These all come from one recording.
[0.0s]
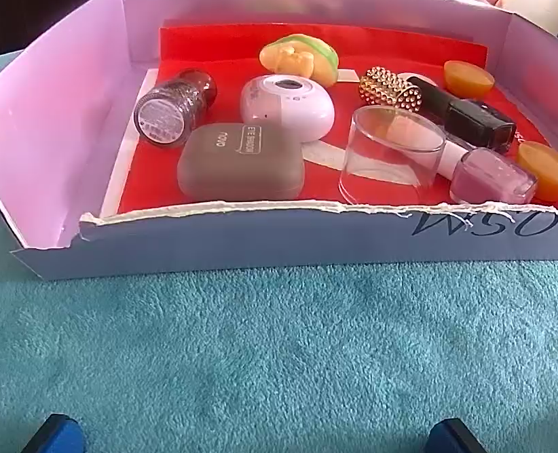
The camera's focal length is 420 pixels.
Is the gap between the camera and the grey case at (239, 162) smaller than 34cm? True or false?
true

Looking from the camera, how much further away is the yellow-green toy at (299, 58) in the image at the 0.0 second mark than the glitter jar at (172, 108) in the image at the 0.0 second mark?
The yellow-green toy at (299, 58) in the image at the 0.0 second mark is farther by 3.8cm.

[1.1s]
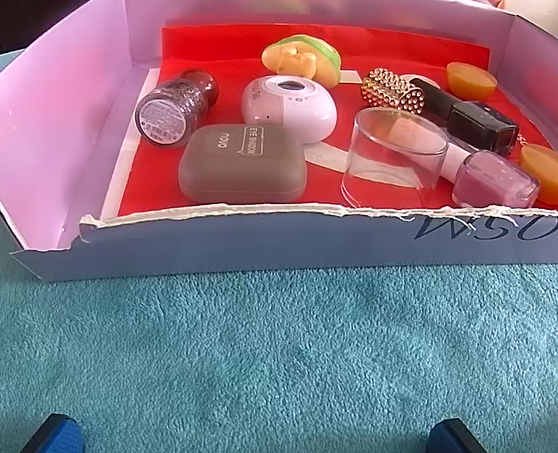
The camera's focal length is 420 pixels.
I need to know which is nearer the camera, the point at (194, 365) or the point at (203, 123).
Closer: the point at (194, 365)

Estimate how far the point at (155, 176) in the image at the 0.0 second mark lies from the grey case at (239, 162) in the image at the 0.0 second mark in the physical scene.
Just about 4.6cm.

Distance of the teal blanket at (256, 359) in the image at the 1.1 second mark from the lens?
Approximately 11.7cm.

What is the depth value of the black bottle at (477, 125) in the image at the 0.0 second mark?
About 20.0cm.

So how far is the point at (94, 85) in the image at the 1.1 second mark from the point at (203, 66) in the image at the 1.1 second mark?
Just about 8.8cm.

